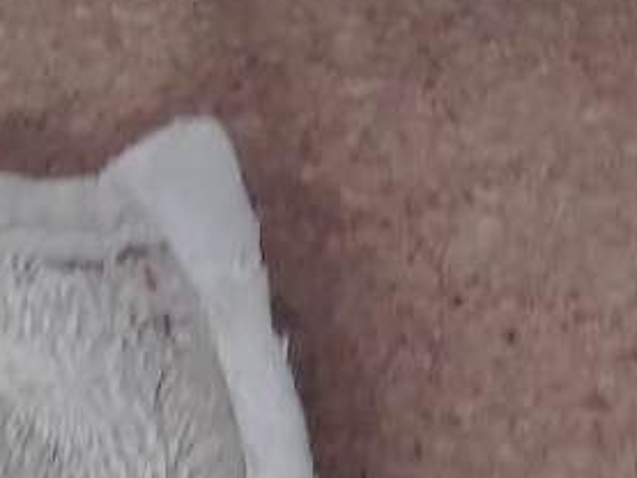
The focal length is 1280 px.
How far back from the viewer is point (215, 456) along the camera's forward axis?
0.422 ft

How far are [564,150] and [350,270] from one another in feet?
0.080

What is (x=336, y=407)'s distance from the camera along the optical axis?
12.7cm

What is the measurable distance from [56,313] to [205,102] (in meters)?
0.027

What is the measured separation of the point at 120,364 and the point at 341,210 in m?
0.028

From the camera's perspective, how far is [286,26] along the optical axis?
0.418 feet

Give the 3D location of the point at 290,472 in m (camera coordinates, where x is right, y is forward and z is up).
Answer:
(-0.003, 0.127, -0.024)

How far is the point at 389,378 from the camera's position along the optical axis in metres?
0.126

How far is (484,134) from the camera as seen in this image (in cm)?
12.4

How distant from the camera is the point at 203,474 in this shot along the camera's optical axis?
12.9 cm

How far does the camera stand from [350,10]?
0.126m

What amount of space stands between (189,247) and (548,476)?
0.043 meters

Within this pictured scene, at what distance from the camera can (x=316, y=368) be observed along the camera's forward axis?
0.127 metres

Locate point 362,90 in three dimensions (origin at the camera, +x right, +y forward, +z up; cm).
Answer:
(0.4, 12.6, 1.5)

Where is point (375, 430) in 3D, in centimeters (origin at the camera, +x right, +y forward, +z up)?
(0.6, 12.6, -1.9)

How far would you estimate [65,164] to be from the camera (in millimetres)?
131

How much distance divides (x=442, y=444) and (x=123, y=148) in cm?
4.5
